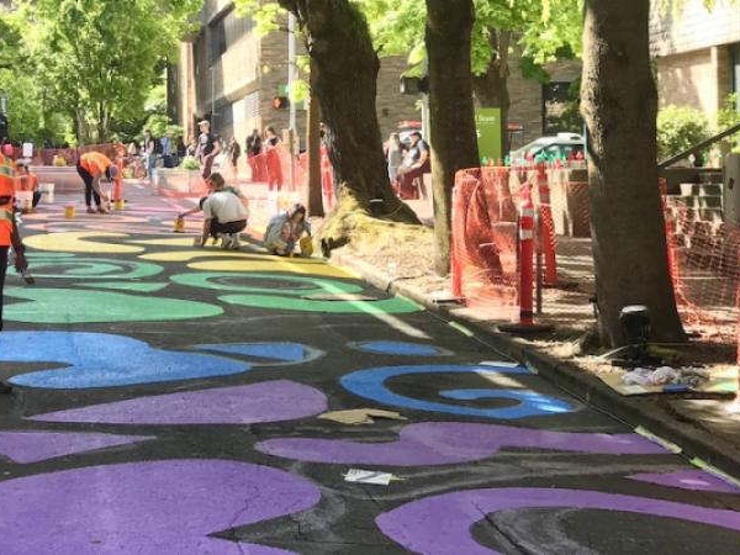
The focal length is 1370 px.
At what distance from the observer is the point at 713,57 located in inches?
1389

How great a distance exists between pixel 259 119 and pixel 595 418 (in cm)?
4948

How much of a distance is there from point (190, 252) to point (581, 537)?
49.0ft

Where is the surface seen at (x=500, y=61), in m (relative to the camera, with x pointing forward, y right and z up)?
(34.93, 3.28, 5.48)

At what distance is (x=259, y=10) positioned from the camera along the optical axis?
2828 cm

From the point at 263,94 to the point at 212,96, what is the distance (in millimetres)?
20890

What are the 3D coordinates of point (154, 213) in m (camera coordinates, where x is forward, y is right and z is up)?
(30.07, -4.77, 1.41)

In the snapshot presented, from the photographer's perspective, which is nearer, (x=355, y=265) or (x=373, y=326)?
(x=373, y=326)

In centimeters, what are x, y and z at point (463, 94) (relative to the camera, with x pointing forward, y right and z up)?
(1627, 110, 217)

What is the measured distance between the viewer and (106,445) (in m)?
7.54

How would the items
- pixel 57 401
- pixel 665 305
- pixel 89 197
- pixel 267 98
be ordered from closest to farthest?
pixel 57 401 < pixel 665 305 < pixel 89 197 < pixel 267 98

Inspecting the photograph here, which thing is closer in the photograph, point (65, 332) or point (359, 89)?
point (65, 332)

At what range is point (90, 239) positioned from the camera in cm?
2209

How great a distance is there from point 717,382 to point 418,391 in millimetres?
2032

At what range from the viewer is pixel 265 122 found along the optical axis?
186ft

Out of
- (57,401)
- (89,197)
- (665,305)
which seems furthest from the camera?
(89,197)

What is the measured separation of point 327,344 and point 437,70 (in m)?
5.51

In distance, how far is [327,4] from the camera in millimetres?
21051

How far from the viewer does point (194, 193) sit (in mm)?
40613

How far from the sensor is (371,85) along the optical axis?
2196cm

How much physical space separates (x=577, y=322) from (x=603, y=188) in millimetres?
2374

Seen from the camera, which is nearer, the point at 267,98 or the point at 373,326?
the point at 373,326

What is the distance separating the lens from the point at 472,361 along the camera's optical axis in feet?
36.6
